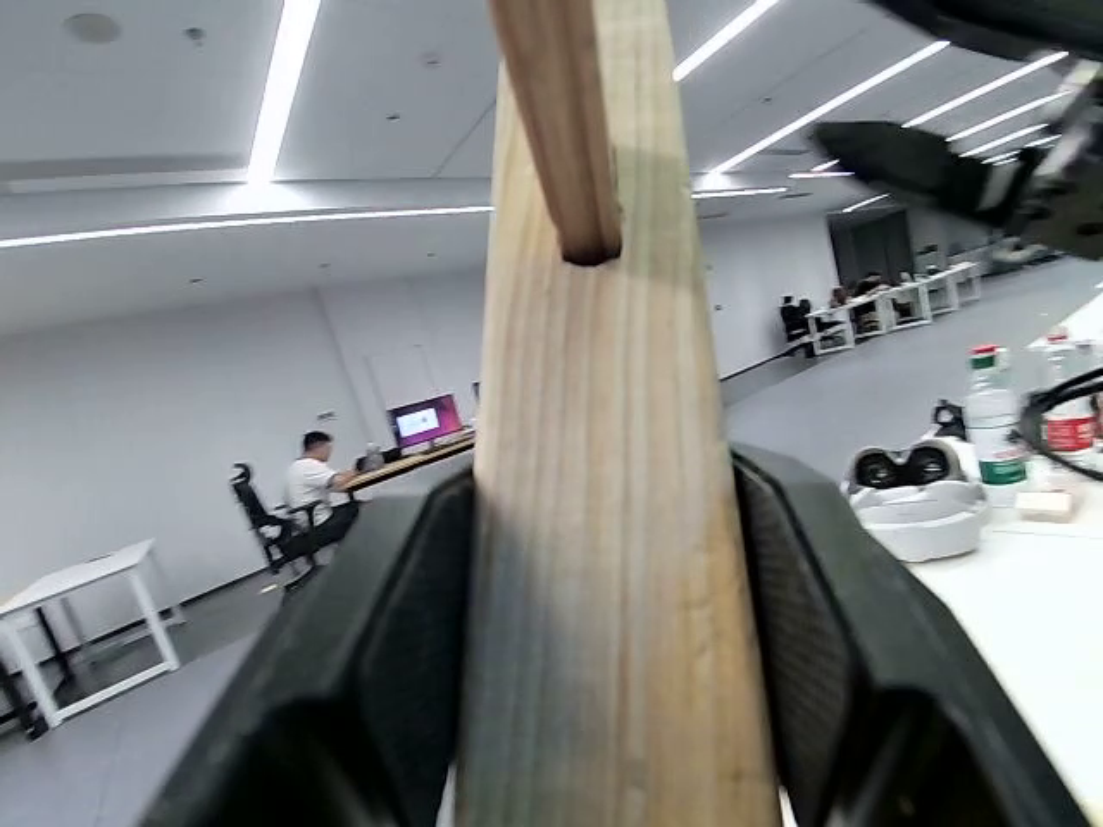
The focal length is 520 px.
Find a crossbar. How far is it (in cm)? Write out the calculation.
Pixel: (562, 105)
Edge pixels: (525, 137), (605, 119)
Size in pixels = sqrt((605 - 525)**2 + (137 - 119)**2) = 82 px
Physical size ~ 1.1 cm
Depth = focal length * physical size / size in pixels = 520 * 1.1 / 82 = 7.0 cm
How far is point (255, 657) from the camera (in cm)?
5.3
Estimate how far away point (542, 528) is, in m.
0.078
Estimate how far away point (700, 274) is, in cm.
9.4
